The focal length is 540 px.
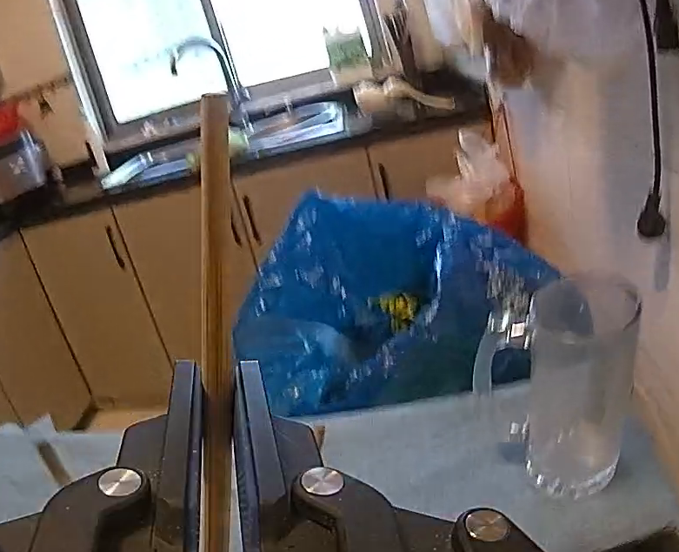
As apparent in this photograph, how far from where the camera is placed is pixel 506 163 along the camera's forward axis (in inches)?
47.07

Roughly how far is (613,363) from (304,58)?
5.750 feet

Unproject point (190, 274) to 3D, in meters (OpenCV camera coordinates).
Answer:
(-0.426, -0.002, 1.494)

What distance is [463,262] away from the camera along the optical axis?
63.4cm

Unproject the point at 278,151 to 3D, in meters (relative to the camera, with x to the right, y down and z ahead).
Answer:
(-0.152, -0.320, 1.341)

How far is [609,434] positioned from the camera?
0.35m

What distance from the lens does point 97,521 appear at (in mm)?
64

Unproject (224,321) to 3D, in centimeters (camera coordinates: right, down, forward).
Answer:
(-2.5, 1.0, 11.5)

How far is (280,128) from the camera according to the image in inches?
61.26

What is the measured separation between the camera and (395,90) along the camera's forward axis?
1333mm

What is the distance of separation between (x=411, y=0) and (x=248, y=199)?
84.2cm

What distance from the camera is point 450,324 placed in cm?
56.2

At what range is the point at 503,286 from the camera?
651mm

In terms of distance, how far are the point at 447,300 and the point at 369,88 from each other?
0.96m

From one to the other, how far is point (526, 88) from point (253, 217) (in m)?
0.79

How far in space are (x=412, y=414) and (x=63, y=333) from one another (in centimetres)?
149.7

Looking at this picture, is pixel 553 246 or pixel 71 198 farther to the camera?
pixel 71 198

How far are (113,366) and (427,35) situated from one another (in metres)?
1.52

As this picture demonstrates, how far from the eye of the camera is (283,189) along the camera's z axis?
1378 mm

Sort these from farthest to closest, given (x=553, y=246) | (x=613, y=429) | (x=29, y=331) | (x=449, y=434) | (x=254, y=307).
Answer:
(x=29, y=331) → (x=553, y=246) → (x=254, y=307) → (x=449, y=434) → (x=613, y=429)

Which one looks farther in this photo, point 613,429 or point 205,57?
point 205,57

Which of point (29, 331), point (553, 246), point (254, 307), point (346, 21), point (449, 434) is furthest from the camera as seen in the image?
point (346, 21)

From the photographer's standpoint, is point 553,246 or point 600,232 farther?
point 553,246
